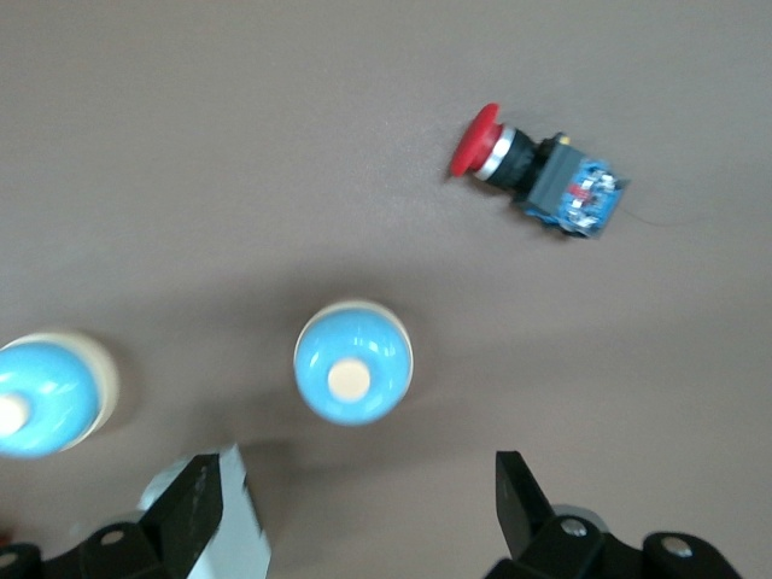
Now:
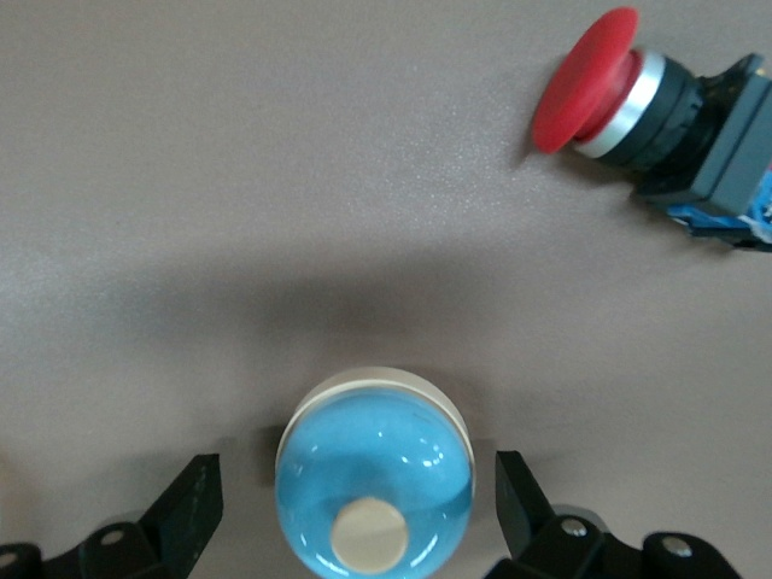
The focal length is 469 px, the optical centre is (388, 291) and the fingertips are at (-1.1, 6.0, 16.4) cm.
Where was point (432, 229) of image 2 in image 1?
[393, 217]
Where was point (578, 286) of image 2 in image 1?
[479, 255]
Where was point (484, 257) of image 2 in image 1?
[423, 236]
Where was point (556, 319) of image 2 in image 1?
[465, 274]
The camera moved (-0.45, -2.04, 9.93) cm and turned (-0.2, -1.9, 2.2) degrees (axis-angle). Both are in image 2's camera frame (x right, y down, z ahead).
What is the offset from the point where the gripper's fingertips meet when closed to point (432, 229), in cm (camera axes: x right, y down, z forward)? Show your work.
Same point in image 1: (393, 217)
Lens distortion: small
Corrected for the turn = (393, 217) rotated by (0.2, 1.9, -2.2) degrees = (406, 215)
Shift in x = 406 - 432 = -26 px
Pixels from centre = 406 - 388 = 18 px
Depth = (focal length * move right - pixels from centre * move ahead) / shift = (469 * (-0.45) - 18 * 9.93) / (-26) = (-211.05 - 178.74) / (-26) = -389.79 / (-26) = 15.0 cm
Right of the camera = (x - centre x) * depth / focal length = (432 - 388) * 15.0 / 469 = 1.4 cm
Down from the camera = (y - centre y) * depth / focal length = (229 - 291) * 15.0 / 469 = -2.0 cm
From the fingertips = (right, down, depth) - fingertips = (1.4, -2.0, 15.0) - (-1.1, 6.0, 16.4) = (2.5, -8.0, -1.4) cm
Between the fingers? no
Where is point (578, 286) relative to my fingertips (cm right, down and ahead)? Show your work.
Same point in image 1: (479, 255)
Lens distortion: small
Corrected for the turn = (479, 255) rotated by (0.2, 1.9, -2.2) degrees = (494, 249)
Shift in x = 494 - 578 = -84 px
Pixels from centre = 494 - 388 = 106 px
Depth = (focal length * move right - pixels from centre * move ahead) / shift = (469 * (-0.45) - 106 * 9.93) / (-84) = (-211.05 - 1052.58) / (-84) = -1263.63 / (-84) = 15.0 cm
Right of the camera = (x - centre x) * depth / focal length = (578 - 388) * 15.0 / 469 = 6.1 cm
Down from the camera = (y - centre y) * depth / focal length = (286 - 291) * 15.0 / 469 = -0.2 cm
From the fingertips = (right, down, depth) - fingertips = (6.1, -0.2, 15.0) - (-1.1, 6.0, 16.4) = (7.2, -6.2, -1.4) cm
Between the fingers? no
